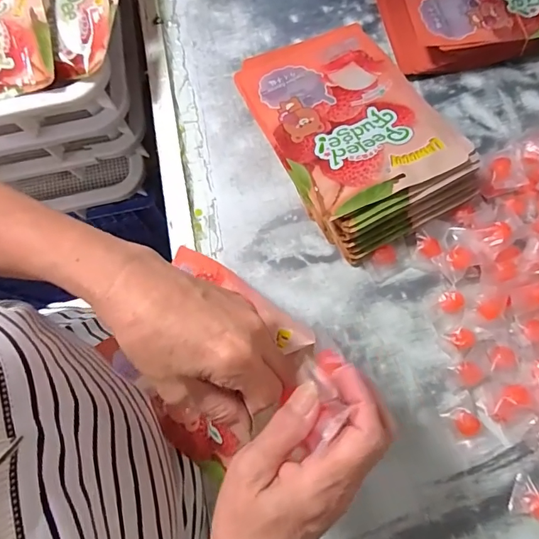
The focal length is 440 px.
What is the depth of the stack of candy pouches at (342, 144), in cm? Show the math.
Endpoints: (308, 38), (416, 229)
Real size ≈ 23.5 cm
Size in the image = √((416 - 308)² + (229 - 38)²) = 219 px
Depth = focal length · real size / size in the image = 440 · 23.5 / 219 = 47.2 cm
